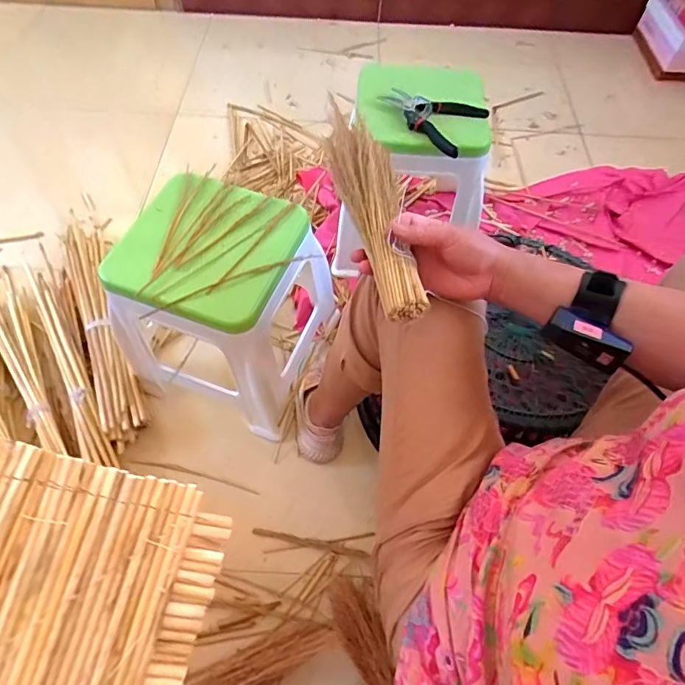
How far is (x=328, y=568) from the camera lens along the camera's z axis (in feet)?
2.473

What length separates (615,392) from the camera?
0.567m

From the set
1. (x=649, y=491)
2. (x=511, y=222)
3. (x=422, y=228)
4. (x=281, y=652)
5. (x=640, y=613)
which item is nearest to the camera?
(x=640, y=613)

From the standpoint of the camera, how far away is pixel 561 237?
3.623ft

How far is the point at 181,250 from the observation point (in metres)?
0.663

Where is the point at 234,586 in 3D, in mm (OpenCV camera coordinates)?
(-172, 390, 737)

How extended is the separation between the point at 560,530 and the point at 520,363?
1.365 ft

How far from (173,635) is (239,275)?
42.3 cm

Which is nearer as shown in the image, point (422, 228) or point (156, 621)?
point (156, 621)

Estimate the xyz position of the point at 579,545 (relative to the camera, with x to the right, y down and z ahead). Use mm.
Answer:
(140, 120, 273)

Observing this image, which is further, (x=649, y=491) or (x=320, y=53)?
(x=320, y=53)

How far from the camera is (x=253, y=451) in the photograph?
0.868 meters

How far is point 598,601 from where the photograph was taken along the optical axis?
0.762 feet

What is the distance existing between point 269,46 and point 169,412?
1209 mm

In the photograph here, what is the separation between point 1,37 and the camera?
1477 millimetres

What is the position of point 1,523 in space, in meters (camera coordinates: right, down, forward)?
(-0.259, 0.138, 0.351)

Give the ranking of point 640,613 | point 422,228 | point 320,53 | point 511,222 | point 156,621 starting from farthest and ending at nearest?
point 320,53
point 511,222
point 422,228
point 156,621
point 640,613

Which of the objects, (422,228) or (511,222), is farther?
(511,222)

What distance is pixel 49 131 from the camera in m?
1.699

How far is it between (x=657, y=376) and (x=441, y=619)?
11.12 inches

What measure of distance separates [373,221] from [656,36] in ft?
3.880

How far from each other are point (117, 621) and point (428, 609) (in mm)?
256

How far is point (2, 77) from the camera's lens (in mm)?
1560
